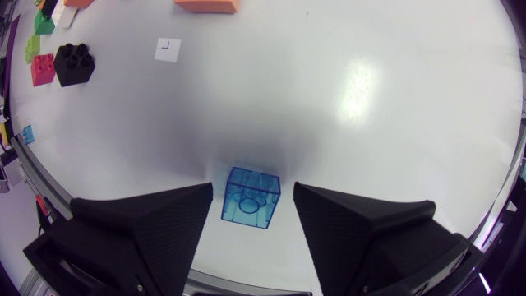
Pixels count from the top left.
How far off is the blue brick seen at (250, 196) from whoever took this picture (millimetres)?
That's 107 millimetres.
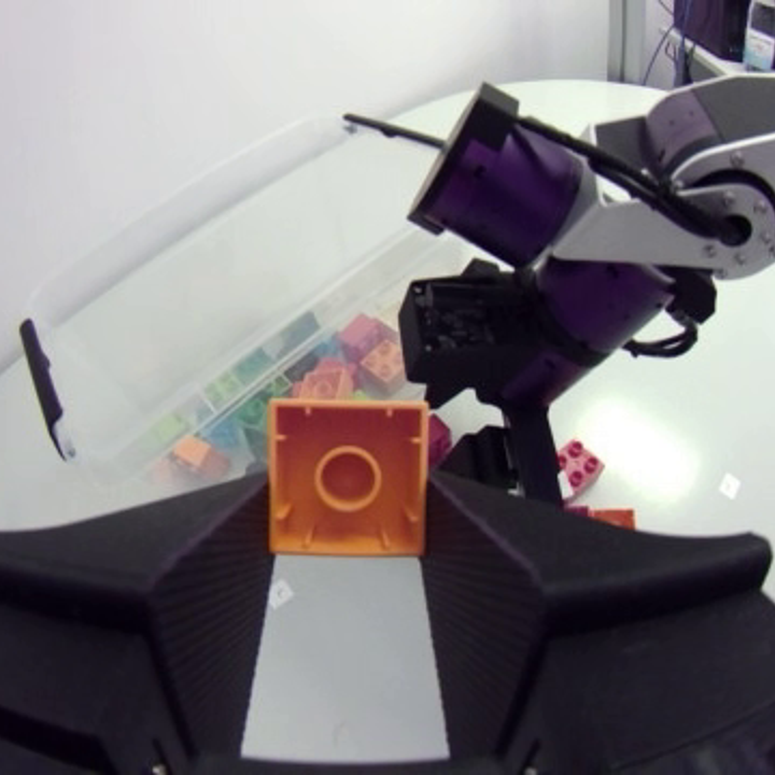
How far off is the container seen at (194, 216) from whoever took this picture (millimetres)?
That's 343 millimetres.
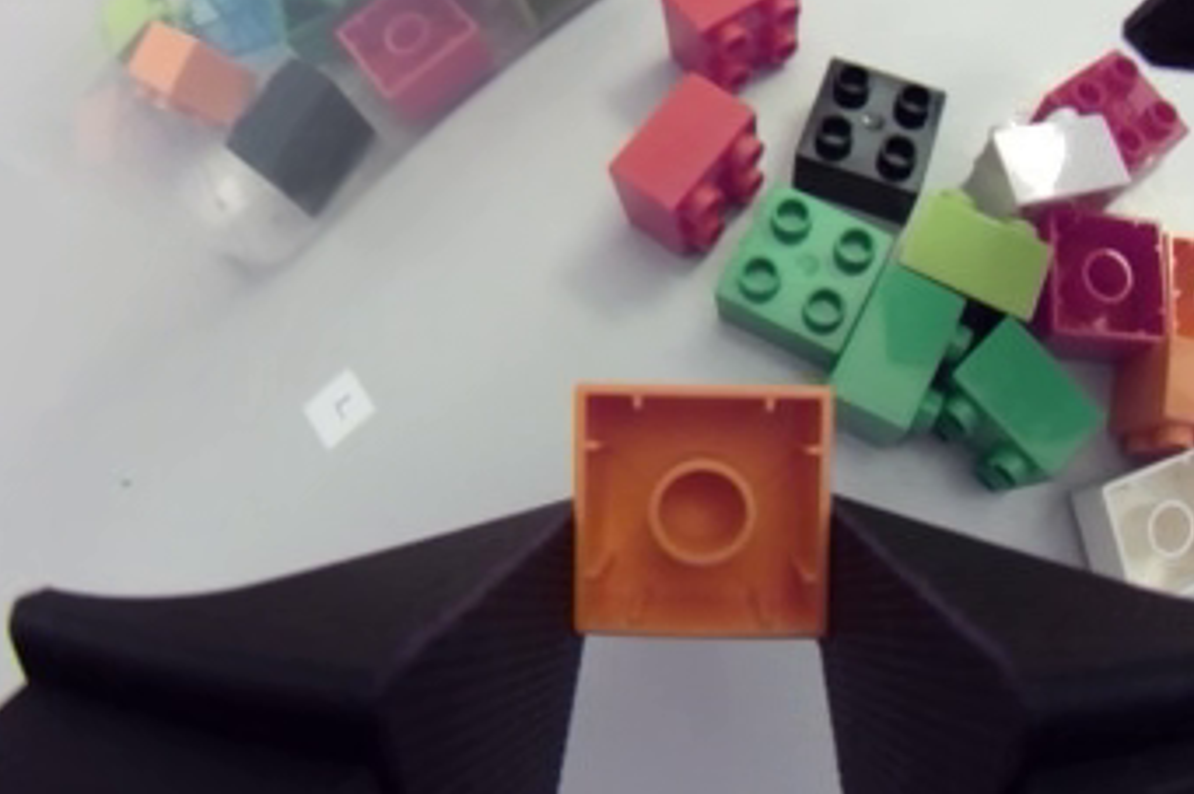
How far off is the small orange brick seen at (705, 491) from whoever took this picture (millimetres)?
That's 99 millimetres.
